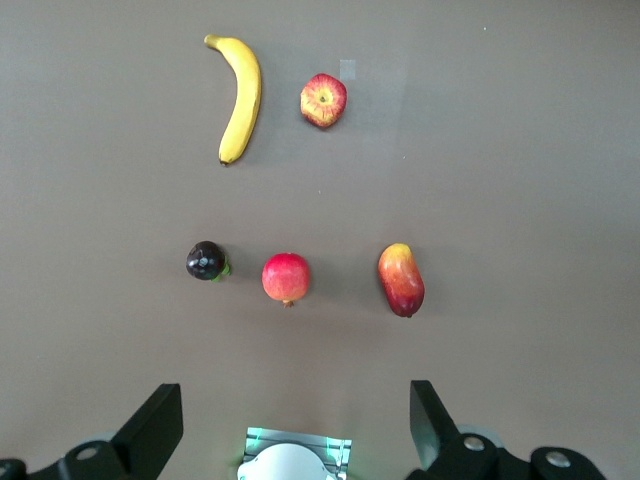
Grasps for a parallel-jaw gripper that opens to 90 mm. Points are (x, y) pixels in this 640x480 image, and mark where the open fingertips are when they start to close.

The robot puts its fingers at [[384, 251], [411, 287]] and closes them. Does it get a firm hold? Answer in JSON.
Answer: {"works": false, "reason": "finger_hits_object"}

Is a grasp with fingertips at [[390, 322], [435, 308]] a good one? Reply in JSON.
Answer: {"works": false, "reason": "slips"}

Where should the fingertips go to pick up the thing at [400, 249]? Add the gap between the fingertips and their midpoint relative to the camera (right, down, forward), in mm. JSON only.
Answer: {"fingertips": [[377, 287], [424, 271]], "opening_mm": 81, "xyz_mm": [129, 58, 639]}

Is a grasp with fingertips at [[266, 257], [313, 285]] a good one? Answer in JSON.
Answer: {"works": true}

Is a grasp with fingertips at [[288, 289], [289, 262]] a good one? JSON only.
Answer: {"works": false, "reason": "too_narrow"}

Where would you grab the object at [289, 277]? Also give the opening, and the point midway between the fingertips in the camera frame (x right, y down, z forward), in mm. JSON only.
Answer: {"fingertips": [[258, 273], [314, 278]], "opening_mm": 90, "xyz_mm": [-58, 51, 622]}

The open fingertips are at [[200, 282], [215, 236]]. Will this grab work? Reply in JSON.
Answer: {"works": true}

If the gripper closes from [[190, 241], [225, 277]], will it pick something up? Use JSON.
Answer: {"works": true}

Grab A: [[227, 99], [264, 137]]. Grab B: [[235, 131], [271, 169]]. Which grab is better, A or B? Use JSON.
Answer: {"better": "A", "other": "finger_hits_object"}

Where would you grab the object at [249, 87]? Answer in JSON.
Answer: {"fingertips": [[232, 102], [267, 103]]}

